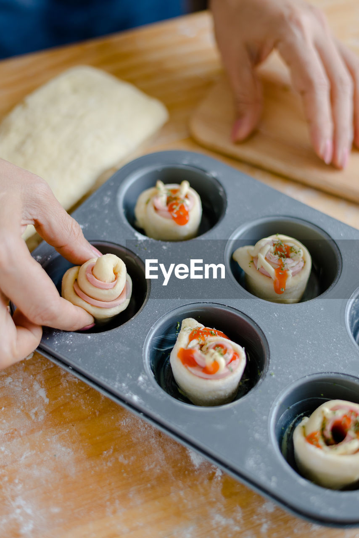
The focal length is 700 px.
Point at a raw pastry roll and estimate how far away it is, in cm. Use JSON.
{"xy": [206, 363], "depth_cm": 40.8}
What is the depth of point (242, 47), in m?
0.569
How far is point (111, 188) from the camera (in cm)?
50.7
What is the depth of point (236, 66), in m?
0.575
